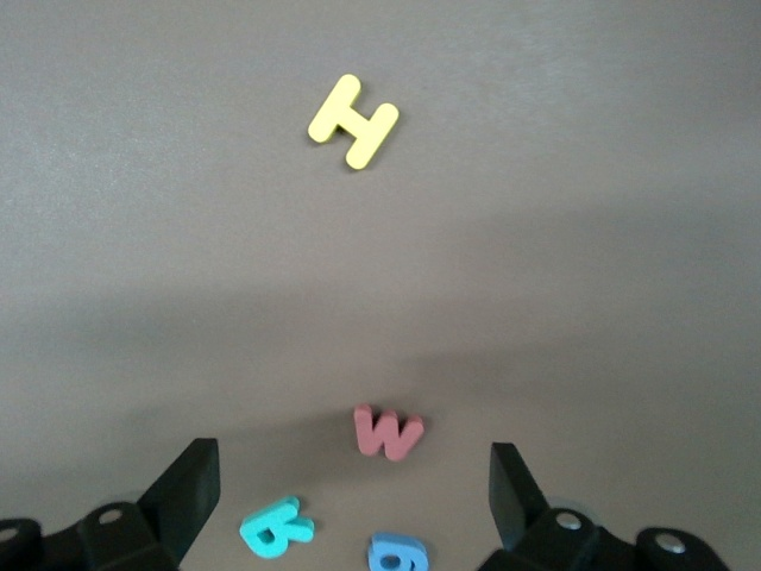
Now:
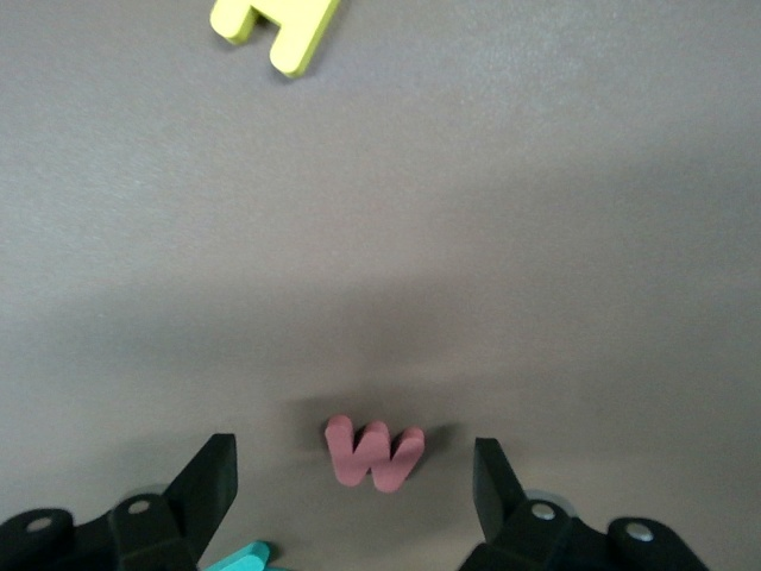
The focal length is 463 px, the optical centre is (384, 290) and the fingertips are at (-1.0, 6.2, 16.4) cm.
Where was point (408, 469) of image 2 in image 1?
[412, 445]
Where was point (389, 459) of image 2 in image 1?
[398, 437]
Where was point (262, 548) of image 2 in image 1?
[294, 500]
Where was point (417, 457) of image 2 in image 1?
[419, 436]
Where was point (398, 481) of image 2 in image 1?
[404, 453]
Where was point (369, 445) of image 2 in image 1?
[383, 426]
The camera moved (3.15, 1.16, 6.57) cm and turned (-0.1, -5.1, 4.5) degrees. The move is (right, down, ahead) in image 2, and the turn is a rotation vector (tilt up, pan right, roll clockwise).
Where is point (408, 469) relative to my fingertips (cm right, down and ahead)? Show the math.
Same point in image 1: (412, 445)
Lens distortion: small
With the camera's turn undone = (412, 445) rotated by (0.1, 5.1, -4.5) degrees = (466, 441)
Shift in x = 466 - 408 = 58 px
Pixels from centre = 466 - 384 = 82 px
Depth = (focal length * move right - pixels from centre * move ahead) / shift = (463 * 3.15 - 82 * 6.57) / 58 = (1458.45 - 538.74) / 58 = 919.71 / 58 = 15.9 cm
Right of the camera = (x - centre x) * depth / focal length = (408 - 384) * 15.9 / 463 = 0.8 cm
Down from the camera = (y - centre y) * depth / focal length = (469 - 290) * 15.9 / 463 = 6.1 cm
Offset = (right, down, depth) - fingertips = (0.8, 6.1, 15.9) - (-1.0, 6.2, 16.4) = (1.8, -0.1, -0.5) cm
Would the fingertips close on that exact spot? yes
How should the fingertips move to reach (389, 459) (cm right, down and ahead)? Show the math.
Same point in image 1: (398, 437)
Lens distortion: small
With the camera's turn undone = (398, 437) rotated by (0.1, 5.1, -4.5) degrees = (451, 434)
Shift in x = 451 - 389 = 62 px
Pixels from centre = 451 - 384 = 67 px
Depth = (focal length * move right - pixels from centre * move ahead) / shift = (463 * 3.15 - 67 * 6.57) / 62 = (1458.45 - 440.19) / 62 = 1018.26 / 62 = 16.4 cm
Right of the camera = (x - centre x) * depth / focal length = (389 - 384) * 16.4 / 463 = 0.2 cm
Down from the camera = (y - centre y) * depth / focal length = (459 - 290) * 16.4 / 463 = 6.0 cm
Offset = (right, down, depth) - fingertips = (0.2, 6.0, 16.4) - (-1.0, 6.2, 16.4) = (1.2, -0.2, 0.0) cm
Would the fingertips close on that exact spot? yes
